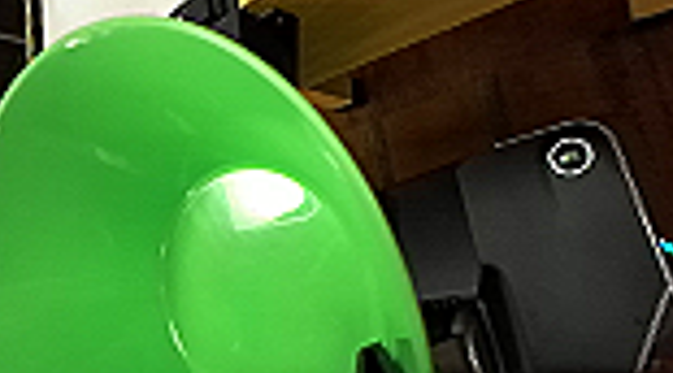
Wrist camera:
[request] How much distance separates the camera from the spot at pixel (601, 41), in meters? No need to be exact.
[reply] About 0.77 meters
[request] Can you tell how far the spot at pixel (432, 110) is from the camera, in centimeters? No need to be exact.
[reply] About 100 centimeters
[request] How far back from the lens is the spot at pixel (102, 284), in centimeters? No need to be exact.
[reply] About 19 centimeters
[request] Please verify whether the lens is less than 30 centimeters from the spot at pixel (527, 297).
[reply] No
